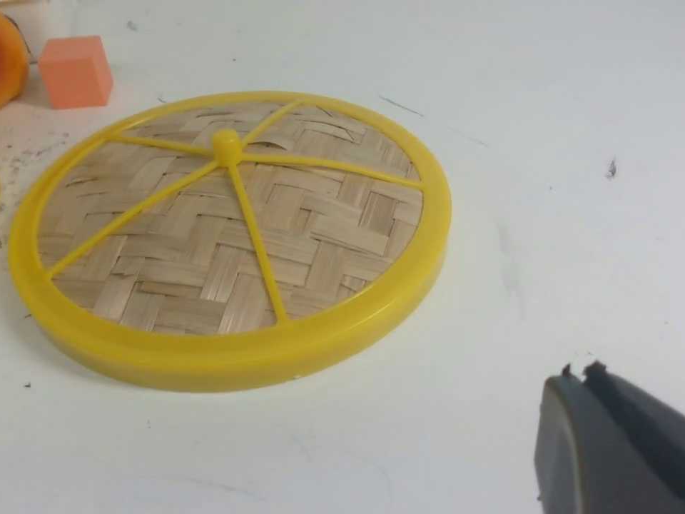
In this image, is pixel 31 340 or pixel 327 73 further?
pixel 327 73

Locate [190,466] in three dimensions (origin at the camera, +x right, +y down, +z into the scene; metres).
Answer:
(-0.058, 0.080, 0.246)

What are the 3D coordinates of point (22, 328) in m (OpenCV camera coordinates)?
(-0.150, 0.034, 0.300)

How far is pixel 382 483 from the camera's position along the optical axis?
0.238m

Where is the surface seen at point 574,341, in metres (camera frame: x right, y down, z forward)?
(0.099, 0.036, 0.282)

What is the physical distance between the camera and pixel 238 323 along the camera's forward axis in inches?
10.59

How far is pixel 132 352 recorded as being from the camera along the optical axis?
0.866ft

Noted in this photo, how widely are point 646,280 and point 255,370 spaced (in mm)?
184

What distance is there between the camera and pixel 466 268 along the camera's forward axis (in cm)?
31.7

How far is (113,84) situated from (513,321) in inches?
13.05

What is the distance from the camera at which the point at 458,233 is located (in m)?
0.335

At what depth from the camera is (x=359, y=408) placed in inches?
10.28

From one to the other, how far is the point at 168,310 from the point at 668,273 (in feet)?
0.751

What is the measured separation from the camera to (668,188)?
35.2cm

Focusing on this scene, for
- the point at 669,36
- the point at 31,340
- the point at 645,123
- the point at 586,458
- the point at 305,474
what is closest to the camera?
the point at 586,458

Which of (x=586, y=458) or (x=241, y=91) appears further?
(x=241, y=91)

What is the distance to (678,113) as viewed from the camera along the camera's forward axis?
15.88 inches

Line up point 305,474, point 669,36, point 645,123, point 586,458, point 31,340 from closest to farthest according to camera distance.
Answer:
1. point 586,458
2. point 305,474
3. point 31,340
4. point 645,123
5. point 669,36

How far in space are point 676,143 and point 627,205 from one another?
0.226 feet

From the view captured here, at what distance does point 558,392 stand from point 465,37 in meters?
0.430

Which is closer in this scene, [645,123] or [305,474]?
[305,474]

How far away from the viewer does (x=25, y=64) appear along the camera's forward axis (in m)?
0.438

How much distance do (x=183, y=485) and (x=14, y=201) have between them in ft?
0.711
